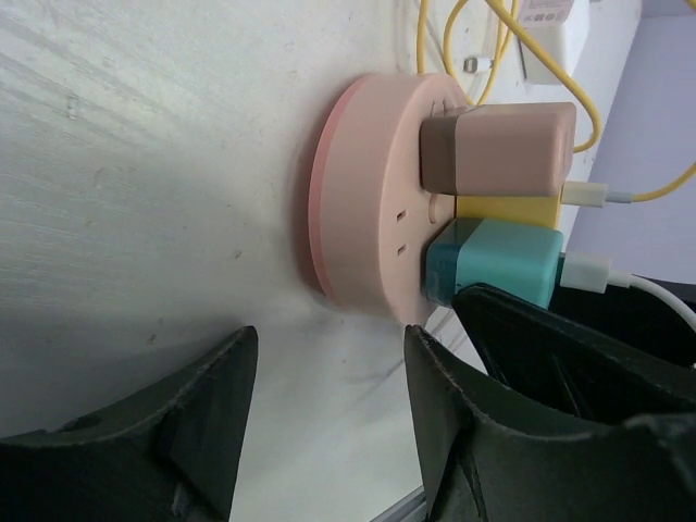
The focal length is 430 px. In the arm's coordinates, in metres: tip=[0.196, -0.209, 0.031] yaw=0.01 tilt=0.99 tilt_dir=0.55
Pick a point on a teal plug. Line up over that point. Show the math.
Teal plug: at (508, 256)
Spot straight below the gripper: (283, 313)
Gap right in the image ≈ 0.045 m
Gap up in the image ≈ 0.026 m
Image right, in the arm's axes = (cos(yaw), sin(yaw)) = (cos(0.01), sin(0.01)) = (1.000, 0.010)
Image up, in the arm's axes = (-sin(yaw), cos(yaw)) = (-0.010, 1.000)
Move = gap right × image right + gap up × image up = 0.045 × (1.000, 0.010) + 0.026 × (-0.010, 1.000) = (0.045, 0.026) m
New position = tip + move = (0.196, -0.209) + (0.045, 0.026) = (0.241, -0.183) m
Length of the move = √(0.045² + 0.026²) = 0.052 m
Lined up to begin with (within 0.02 m)? 0.052 ≥ 0.02, so no
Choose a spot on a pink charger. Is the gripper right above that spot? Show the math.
Pink charger: at (375, 220)
Spot straight below the gripper: (283, 313)
Gap right in the image ≈ 0.006 m
Gap up in the image ≈ 0.042 m
Image right, in the arm's axes = (cos(yaw), sin(yaw)) = (cos(0.01), sin(0.01)) = (1.000, 0.010)
Image up, in the arm's axes = (-sin(yaw), cos(yaw)) = (-0.010, 1.000)
Move = gap right × image right + gap up × image up = 0.006 × (1.000, 0.010) + 0.042 × (-0.010, 1.000) = (0.006, 0.042) m
New position = tip + move = (0.196, -0.209) + (0.006, 0.042) = (0.202, -0.167) m
Length of the move = √(0.006² + 0.042²) = 0.042 m
Lined up (within 0.02 m)? 0.042 ≥ 0.02, so no
